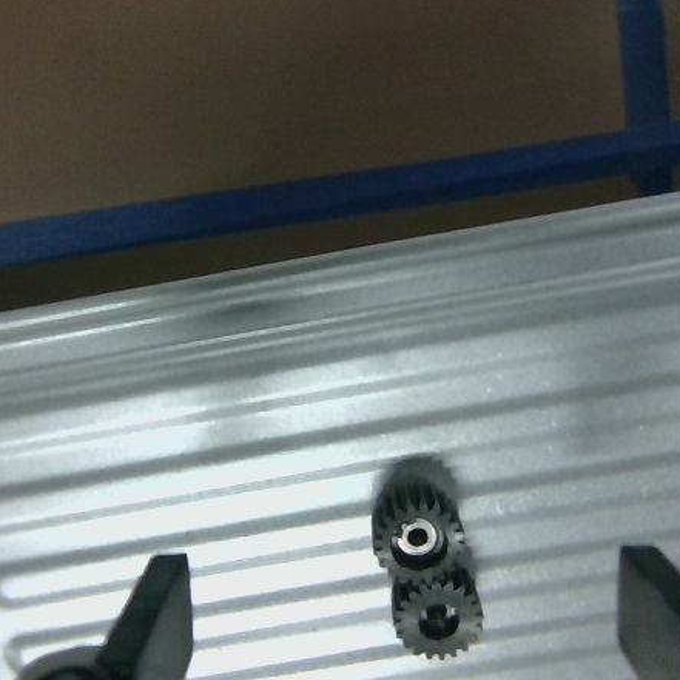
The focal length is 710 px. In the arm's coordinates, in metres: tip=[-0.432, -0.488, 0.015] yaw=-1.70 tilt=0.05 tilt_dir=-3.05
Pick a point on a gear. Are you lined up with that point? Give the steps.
Gear: at (438, 617)
Going straight down, the gripper lands at: (397, 546)
Error right in the image ~ 0.010 m
Error up in the image ~ -0.019 m
Image right, in the arm's axes = (cos(yaw), sin(yaw)) = (cos(-1.70), sin(-1.70)) = (-0.129, -0.992)
Image up, in the arm's axes = (-sin(yaw), cos(yaw)) = (0.992, -0.129)
Move = error right * image right + error up * image up = 0.010 * (-0.129, -0.992) + (-0.019) * (0.992, -0.129) = (-0.020, -0.007) m
Target = tip + move = (-0.432, -0.488) + (-0.020, -0.007) = (-0.452, -0.495) m
Length of the move = sqrt((-0.020)**2 + (-0.007)**2) = 0.021 m
Lined up (within 0.02 m)? 0.021 >= 0.02, so no
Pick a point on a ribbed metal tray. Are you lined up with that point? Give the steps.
Ribbed metal tray: at (612, 367)
Going straight down, the gripper lands at: (397, 546)
Error right in the image ~ 0.052 m
Error up in the image ~ 0.042 m
Image right, in the arm's axes = (cos(yaw), sin(yaw)) = (cos(-1.70), sin(-1.70)) = (-0.129, -0.992)
Image up, in the arm's axes = (-sin(yaw), cos(yaw)) = (0.992, -0.129)
Move = error right * image right + error up * image up = 0.052 * (-0.129, -0.992) + 0.042 * (0.992, -0.129) = (0.035, -0.057) m
Target = tip + move = (-0.432, -0.488) + (0.035, -0.057) = (-0.397, -0.545) m
Length of the move = sqrt(0.035**2 + (-0.057)**2) = 0.067 m
Lined up (within 0.02 m)? 0.067 >= 0.02, so no
